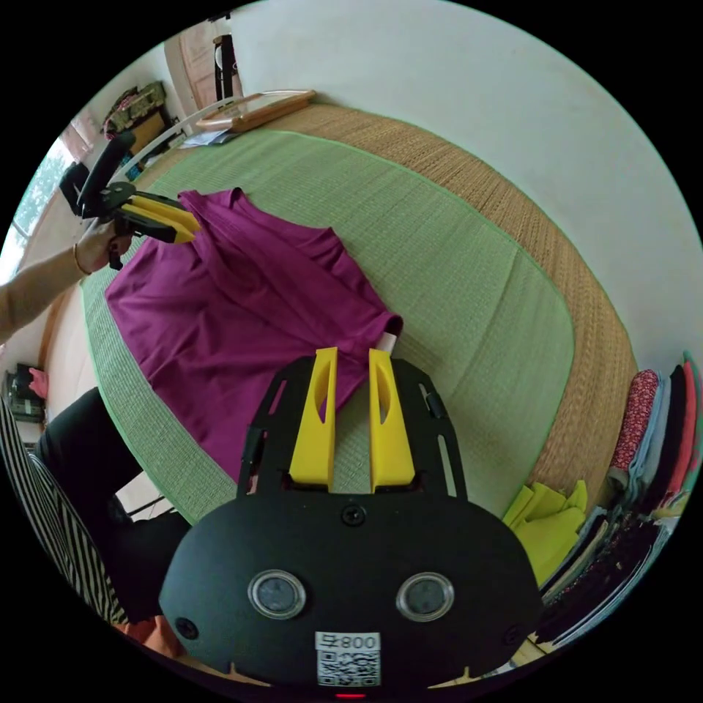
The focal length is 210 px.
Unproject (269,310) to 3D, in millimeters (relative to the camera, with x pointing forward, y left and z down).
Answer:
(311, 139, -79)

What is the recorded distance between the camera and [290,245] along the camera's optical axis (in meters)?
0.34

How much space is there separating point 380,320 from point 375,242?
170 millimetres

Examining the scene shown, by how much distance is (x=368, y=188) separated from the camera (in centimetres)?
37.7

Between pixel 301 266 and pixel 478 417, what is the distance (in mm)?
401

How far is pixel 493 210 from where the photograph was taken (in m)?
0.39

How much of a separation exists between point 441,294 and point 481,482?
34.9cm

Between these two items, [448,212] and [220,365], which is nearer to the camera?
[220,365]

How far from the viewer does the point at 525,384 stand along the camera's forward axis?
12.59 inches

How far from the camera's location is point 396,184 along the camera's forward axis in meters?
0.38

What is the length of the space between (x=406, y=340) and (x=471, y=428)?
0.19m

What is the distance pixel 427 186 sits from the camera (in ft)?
1.27

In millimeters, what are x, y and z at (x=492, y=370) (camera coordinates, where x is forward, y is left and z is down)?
(320, -248, 20)

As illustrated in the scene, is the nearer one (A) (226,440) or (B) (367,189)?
(A) (226,440)

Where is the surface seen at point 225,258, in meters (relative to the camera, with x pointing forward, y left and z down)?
(0.325, 0.250, -0.196)

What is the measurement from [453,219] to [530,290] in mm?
243

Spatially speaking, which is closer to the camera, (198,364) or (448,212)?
(198,364)

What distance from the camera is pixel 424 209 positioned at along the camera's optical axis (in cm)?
37.4

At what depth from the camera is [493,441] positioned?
0.30 m

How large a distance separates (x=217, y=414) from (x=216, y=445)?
0.05 metres

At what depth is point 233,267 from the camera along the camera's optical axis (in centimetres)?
32.3
